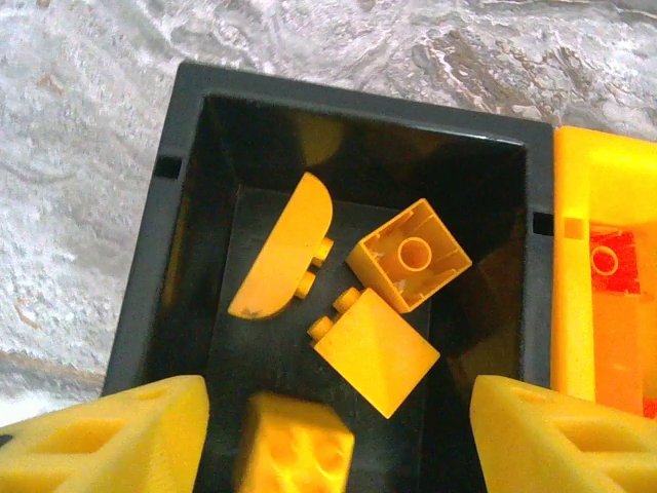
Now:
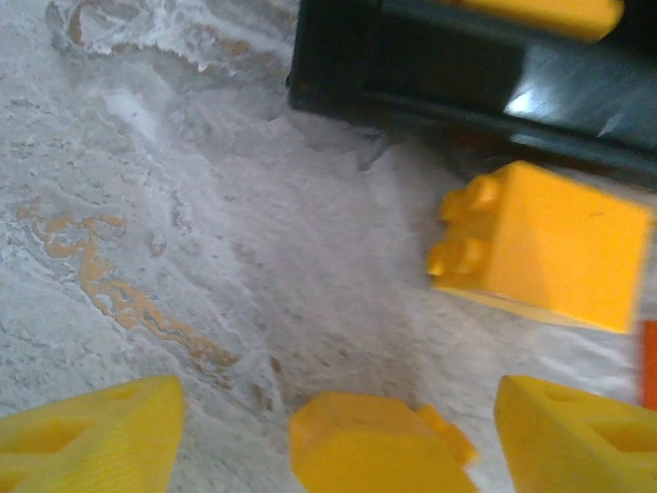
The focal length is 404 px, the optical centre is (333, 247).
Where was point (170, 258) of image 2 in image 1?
out of view
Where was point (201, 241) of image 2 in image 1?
out of view
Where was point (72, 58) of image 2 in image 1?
out of view
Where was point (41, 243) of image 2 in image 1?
out of view
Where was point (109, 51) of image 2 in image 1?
out of view
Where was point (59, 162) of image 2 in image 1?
out of view
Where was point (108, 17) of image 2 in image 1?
out of view
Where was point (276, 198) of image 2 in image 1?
out of view
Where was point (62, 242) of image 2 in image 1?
out of view
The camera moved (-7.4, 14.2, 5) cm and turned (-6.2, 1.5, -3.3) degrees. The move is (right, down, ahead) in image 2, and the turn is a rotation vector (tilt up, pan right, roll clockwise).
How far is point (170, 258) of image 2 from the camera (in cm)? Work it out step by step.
Same point in image 1: out of view, so can't triangulate
Depth by eye ≈ 11.2 cm
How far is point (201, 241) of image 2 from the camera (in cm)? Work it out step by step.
Same point in image 1: out of view, so can't triangulate
Depth by eye ≈ 11.3 cm
